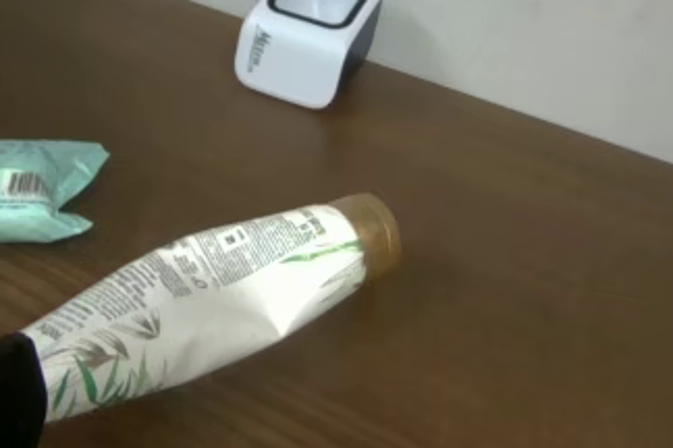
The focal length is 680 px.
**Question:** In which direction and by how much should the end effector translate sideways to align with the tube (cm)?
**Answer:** Left by 6.6 cm

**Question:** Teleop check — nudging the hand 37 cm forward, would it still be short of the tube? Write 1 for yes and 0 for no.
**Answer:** 0

